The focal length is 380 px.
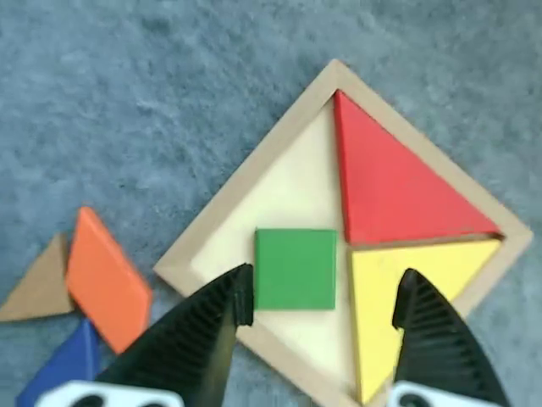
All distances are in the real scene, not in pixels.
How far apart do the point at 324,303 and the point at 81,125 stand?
0.432ft

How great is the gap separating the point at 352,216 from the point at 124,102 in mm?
112

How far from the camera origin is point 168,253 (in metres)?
0.163

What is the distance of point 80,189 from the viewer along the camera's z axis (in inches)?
6.65

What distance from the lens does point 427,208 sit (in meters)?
0.167

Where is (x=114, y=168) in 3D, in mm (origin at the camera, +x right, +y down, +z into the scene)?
(-73, -16, 170)

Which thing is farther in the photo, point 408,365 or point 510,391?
point 510,391

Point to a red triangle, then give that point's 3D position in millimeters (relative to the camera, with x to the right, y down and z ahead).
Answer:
(386, 182), at (46, -9, 166)

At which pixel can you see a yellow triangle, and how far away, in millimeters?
(377, 292), 166 millimeters

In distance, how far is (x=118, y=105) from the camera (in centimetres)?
17.0

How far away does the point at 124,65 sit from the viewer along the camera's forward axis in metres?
0.170

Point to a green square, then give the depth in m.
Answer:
[294,269], 0.163 m

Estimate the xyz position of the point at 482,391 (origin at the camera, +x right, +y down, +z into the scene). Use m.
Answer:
(0.040, 0.038, 0.077)

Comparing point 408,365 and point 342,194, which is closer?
point 408,365

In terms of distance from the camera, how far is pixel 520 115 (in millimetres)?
180

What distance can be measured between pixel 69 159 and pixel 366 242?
135 millimetres

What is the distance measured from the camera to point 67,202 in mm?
169

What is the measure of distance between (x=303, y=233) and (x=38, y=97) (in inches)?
5.11

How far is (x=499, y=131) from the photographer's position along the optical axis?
17.9 centimetres
